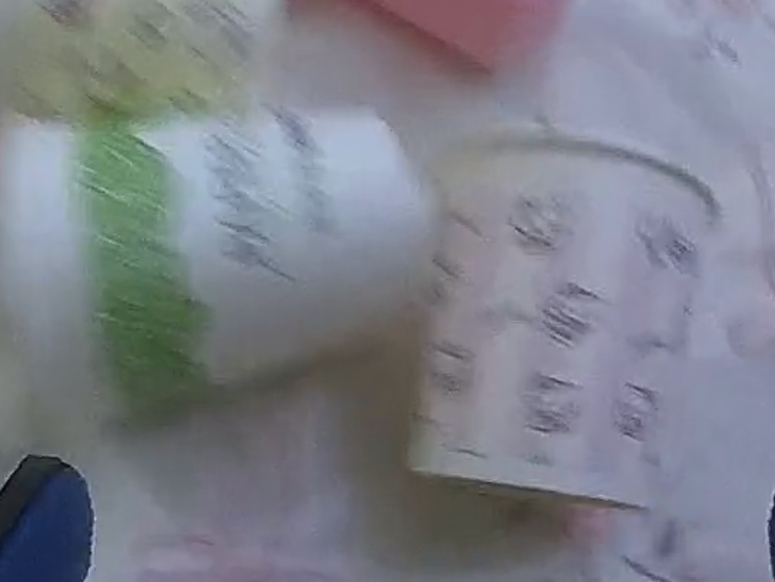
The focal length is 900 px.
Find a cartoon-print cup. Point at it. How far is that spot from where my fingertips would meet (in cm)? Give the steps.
Where the fingertips would meet: pixel (426, 457), depth: about 13.1 cm
Cartoon-print cup: pixel (571, 246), depth: about 17.3 cm
Forward = object depth - fingertip depth = 17.3 - 13.1 = 4.2 cm
Right of the fingertips: about 2.8 cm
Down from the fingertips: about -3.1 cm
Distance = sqrt(forward^2 + right^2 + down^2) = sqrt(4.2^2 + 2.8^2 + (-3.1)^2) = 5.9 cm
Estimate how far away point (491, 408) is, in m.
0.169
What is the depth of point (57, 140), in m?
0.170
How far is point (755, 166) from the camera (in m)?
0.257
